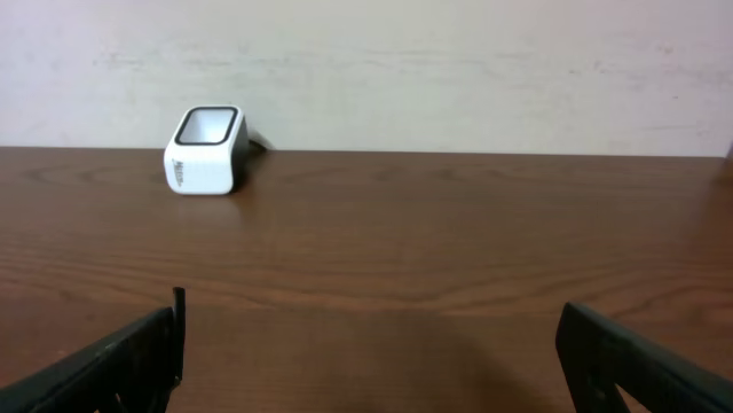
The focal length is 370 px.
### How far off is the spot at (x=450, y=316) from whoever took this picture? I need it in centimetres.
31.3

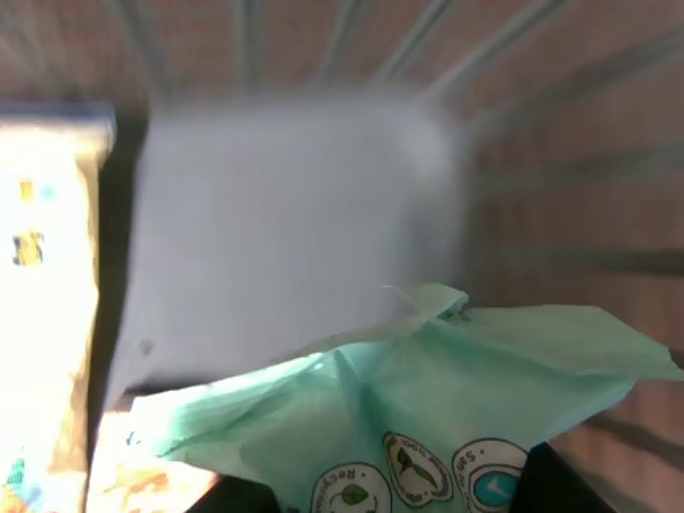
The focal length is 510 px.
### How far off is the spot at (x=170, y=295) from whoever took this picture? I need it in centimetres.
26.9

